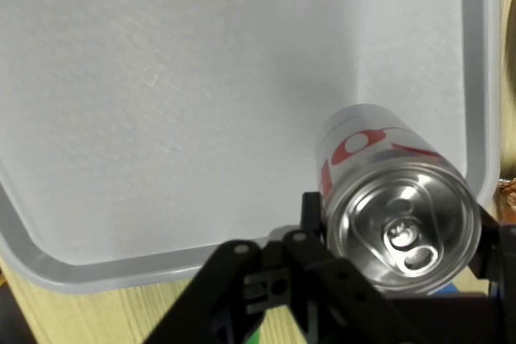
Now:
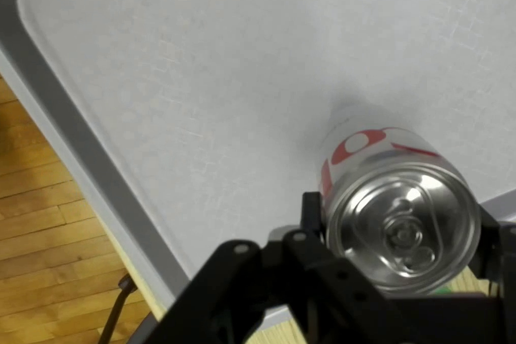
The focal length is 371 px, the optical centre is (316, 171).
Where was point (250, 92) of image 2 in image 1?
[103, 94]
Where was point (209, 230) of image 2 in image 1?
[54, 200]
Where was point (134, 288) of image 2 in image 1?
hidden
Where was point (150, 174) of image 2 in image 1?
[3, 140]
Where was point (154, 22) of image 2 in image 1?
[21, 12]
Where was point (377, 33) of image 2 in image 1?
[220, 74]
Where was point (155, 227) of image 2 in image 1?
[4, 186]
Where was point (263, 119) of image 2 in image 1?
[112, 119]
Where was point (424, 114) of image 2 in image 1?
[253, 149]
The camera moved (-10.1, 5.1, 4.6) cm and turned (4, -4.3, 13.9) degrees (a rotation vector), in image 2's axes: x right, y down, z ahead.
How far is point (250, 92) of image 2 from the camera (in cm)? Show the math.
In image 1: (103, 94)
Lens distortion: small
With the camera's turn undone = (103, 94) rotated by (-4, 4.3, -13.9) degrees = (131, 170)
Shift in x = 131 - 250 = -119 px
Pixels from centre = 131 - 316 = -185 px
Depth = (focal length * move right - pixels from centre * move ahead) / shift = (371 * (-10.1) - (-185) * 4.6) / (-119) = (-3747.1 - (-851)) / (-119) = -2896.1 / (-119) = 24.3 cm
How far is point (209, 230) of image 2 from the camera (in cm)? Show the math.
In image 1: (54, 200)
Lens distortion: small
With the camera's turn undone = (54, 200) rotated by (-4, 4.3, -13.9) degrees = (107, 281)
Shift in x = 107 - 209 = -102 px
Pixels from centre = 107 - 316 = -209 px
Depth = (focal length * move right - pixels from centre * move ahead) / shift = (371 * (-10.1) - (-209) * 4.6) / (-102) = (-3747.1 - (-961.4)) / (-102) = -2785.7 / (-102) = 27.3 cm
